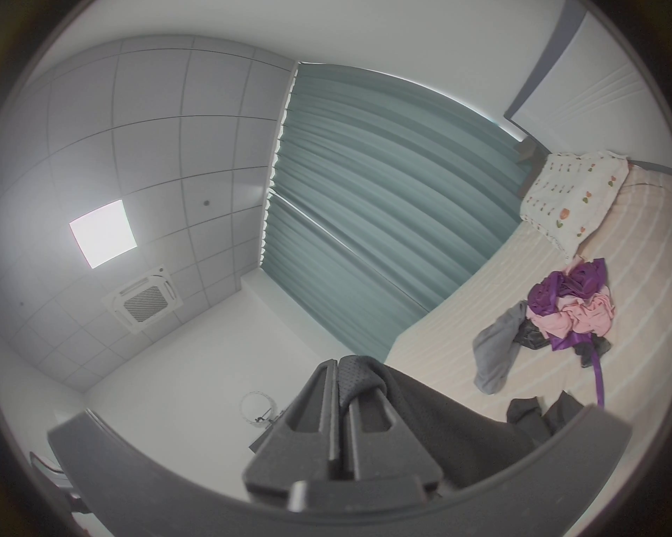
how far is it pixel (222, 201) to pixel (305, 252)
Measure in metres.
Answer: 1.28 m
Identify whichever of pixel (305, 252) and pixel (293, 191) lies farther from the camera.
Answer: pixel (305, 252)
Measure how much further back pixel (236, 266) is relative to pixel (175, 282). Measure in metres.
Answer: 0.93 m
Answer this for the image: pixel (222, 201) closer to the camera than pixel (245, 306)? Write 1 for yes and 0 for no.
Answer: 1
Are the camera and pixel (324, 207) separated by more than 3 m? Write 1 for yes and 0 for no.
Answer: 0
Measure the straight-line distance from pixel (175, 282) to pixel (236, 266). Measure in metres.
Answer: 1.07 m
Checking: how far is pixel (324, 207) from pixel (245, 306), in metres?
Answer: 2.41 m
